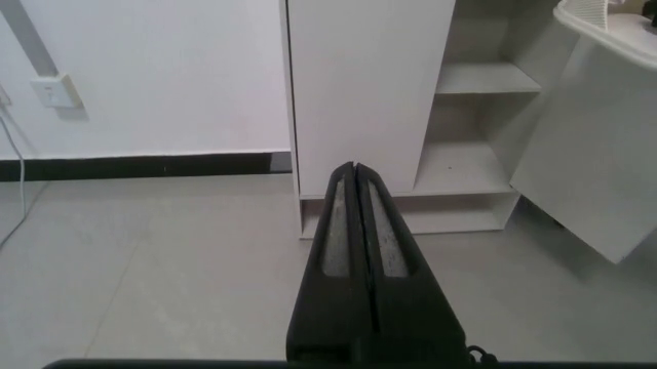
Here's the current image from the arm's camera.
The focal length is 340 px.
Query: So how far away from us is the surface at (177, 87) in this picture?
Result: About 798 mm
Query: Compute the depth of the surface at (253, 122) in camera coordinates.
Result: About 868 mm
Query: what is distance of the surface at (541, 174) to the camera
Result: About 649 mm
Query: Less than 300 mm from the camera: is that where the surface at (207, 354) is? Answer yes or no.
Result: No
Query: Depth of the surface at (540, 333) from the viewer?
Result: About 643 mm
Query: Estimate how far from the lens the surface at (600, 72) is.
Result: About 508 mm
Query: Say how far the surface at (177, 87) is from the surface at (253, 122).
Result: About 194 mm
